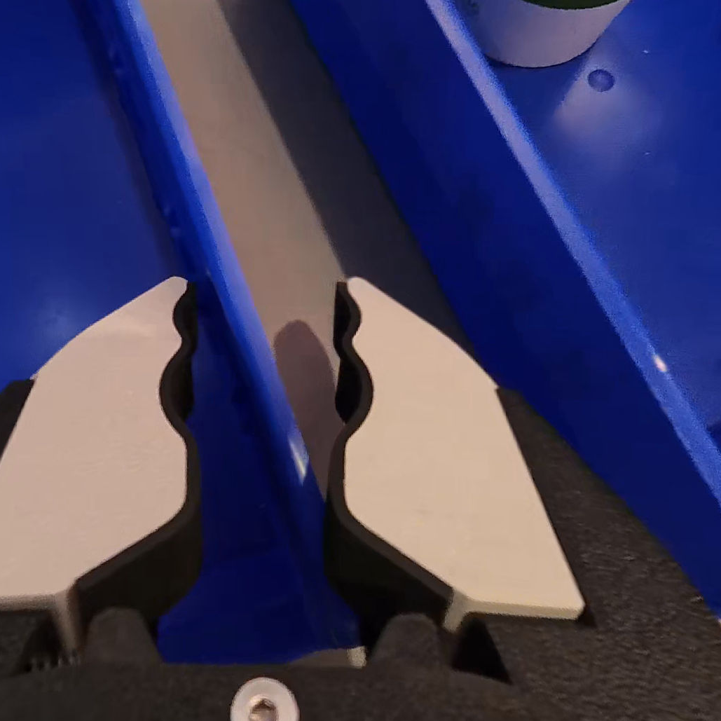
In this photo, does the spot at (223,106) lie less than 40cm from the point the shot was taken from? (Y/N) Y.
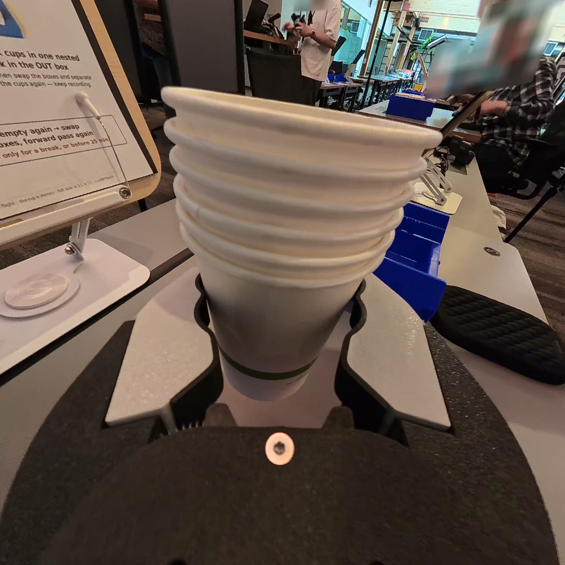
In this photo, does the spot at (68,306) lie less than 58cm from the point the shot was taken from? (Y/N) Y.
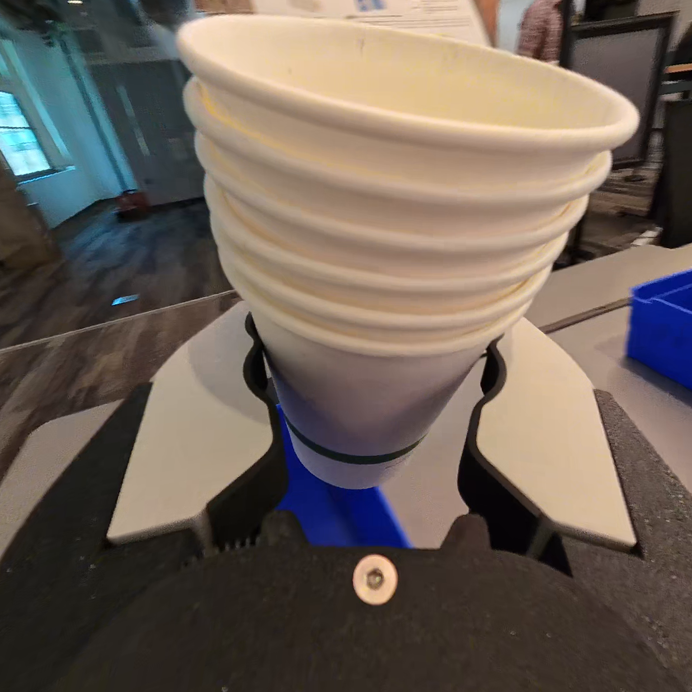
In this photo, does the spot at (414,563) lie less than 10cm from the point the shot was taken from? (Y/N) Y.
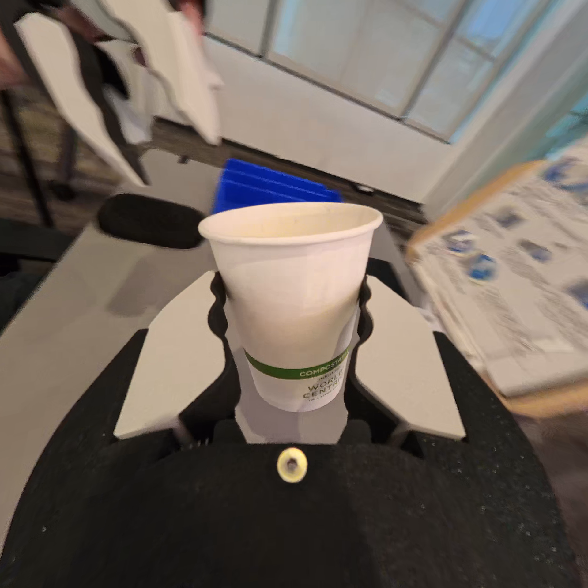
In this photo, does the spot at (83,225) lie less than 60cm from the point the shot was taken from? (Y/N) N.
